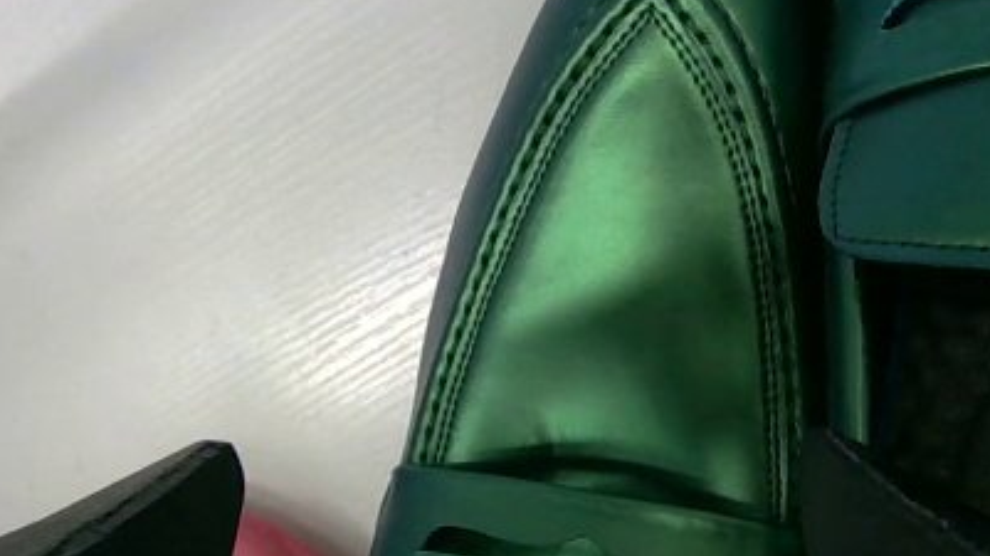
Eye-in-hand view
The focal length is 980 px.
Input: How far does the hand have to reach forward to get level with the spot at pixel <608, 300>?
Output: 2.0 inches
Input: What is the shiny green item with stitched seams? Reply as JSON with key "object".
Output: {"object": "loafer shoe"}
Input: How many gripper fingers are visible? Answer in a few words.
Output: Two gripper fingers
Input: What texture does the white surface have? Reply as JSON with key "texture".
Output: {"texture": "wood grain"}
